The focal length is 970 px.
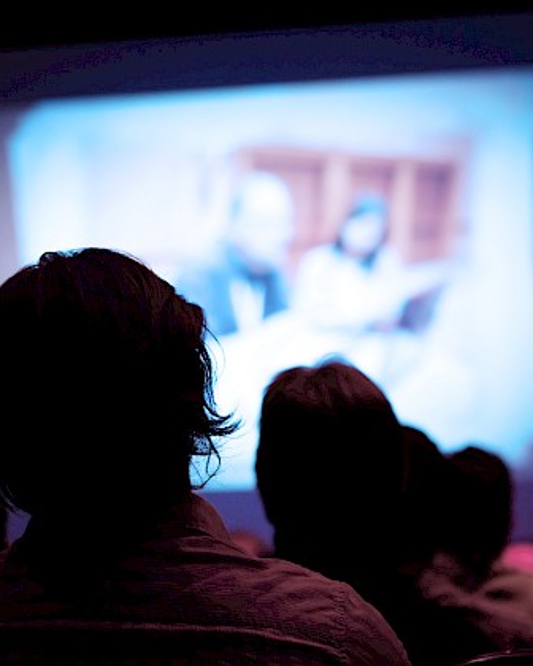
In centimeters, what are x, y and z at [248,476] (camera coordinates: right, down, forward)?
(-8, 64, 436)

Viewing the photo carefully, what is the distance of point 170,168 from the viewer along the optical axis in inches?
172

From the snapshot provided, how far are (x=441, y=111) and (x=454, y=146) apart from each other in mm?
168

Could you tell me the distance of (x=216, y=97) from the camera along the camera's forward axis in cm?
440

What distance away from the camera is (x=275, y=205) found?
4.27 metres

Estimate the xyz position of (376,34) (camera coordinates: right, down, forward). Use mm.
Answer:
(496, -1345, 4357)

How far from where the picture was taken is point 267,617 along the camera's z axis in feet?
3.12

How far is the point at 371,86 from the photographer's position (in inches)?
170

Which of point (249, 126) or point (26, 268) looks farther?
point (249, 126)

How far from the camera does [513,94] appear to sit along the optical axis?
13.9 feet

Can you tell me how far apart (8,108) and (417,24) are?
193 cm

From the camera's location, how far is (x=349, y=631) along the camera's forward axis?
958 millimetres

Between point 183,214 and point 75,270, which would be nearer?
point 75,270

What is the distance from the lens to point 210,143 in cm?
436

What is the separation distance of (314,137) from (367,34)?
54 cm

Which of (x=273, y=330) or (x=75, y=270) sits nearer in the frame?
(x=75, y=270)

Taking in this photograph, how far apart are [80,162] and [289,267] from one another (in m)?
1.09

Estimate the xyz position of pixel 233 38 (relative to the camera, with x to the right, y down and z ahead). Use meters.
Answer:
(-0.15, -1.35, 4.44)

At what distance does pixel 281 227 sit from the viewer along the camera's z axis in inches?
167

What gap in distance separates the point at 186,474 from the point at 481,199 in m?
3.38

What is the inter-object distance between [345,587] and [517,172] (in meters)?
3.50
